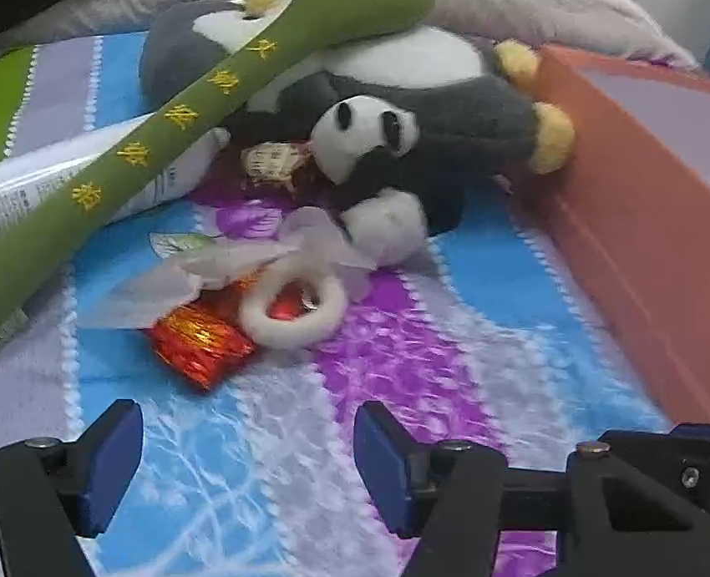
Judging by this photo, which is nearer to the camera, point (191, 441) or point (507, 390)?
point (191, 441)

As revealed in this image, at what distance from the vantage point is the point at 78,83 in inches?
18.94

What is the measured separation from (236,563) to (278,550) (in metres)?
0.019

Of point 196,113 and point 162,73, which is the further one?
point 162,73

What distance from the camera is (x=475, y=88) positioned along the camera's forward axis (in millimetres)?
413

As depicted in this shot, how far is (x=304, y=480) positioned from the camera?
0.891ft

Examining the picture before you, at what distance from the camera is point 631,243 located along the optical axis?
376 mm

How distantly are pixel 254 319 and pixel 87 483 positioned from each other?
0.728ft

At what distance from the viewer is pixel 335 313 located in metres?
0.326

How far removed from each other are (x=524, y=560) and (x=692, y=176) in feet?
0.745

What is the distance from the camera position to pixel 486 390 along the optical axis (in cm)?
32.0

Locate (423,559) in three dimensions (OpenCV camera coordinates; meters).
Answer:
(0.009, 0.033, 0.072)

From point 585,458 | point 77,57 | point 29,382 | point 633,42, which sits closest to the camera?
point 585,458

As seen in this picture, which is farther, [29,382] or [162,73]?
[162,73]

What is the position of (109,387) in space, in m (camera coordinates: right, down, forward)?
(-0.117, 0.049, 0.281)

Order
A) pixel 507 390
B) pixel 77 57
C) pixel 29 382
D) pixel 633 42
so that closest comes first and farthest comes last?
1. pixel 29 382
2. pixel 507 390
3. pixel 77 57
4. pixel 633 42

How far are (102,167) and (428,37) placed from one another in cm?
26.0

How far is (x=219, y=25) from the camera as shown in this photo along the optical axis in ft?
1.347

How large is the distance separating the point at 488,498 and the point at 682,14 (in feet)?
8.280

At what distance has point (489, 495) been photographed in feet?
0.294

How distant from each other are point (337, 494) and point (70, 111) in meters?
0.365

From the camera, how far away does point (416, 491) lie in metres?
0.100

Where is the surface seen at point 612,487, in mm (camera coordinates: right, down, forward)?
(42, 32, 91)
